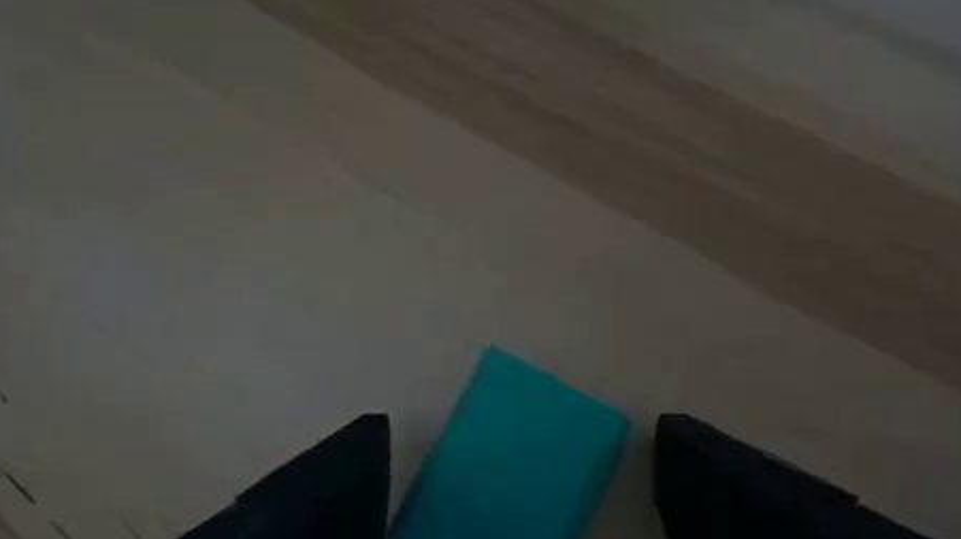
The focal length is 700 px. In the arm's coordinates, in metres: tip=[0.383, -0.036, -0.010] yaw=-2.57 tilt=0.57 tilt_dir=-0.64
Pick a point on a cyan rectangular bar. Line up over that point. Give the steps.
Cyan rectangular bar: at (489, 495)
Going straight down, the gripper lands at: (529, 435)
Error right in the picture ≈ -0.005 m
Error up in the picture ≈ -0.008 m
Picture right, in the arm's axes = (cos(yaw), sin(yaw)) = (cos(-2.57), sin(-2.57)) = (-0.841, -0.541)
Picture up, in the arm's axes = (-sin(yaw), cos(yaw)) = (0.541, -0.841)
Move = error right × picture right + error up × picture up = -0.005 × (-0.841, -0.541) + (-0.008) × (0.541, -0.841) = (0.000, 0.009) m
New position = tip + move = (0.383, -0.036) + (0.000, 0.009) = (0.383, -0.027) m
Length of the move = √(0.000² + 0.009²) = 0.009 m
Lined up before moving (within 0.02 m)? 0.009 < 0.02, so yes
